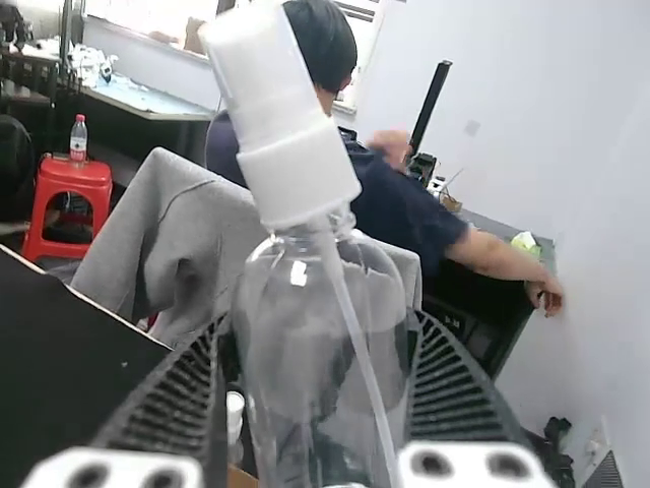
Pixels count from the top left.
The depth gap between point (335,369) and the farther point (496,96) is 2.33 m.
The z-distance from the camera to point (435,233) is 1.01 m.
The vector from point (435,233) to point (180,369) has a length of 0.95 m.
Along the optical axis, point (451,178) is offset behind point (180,369) by 2.54 m.
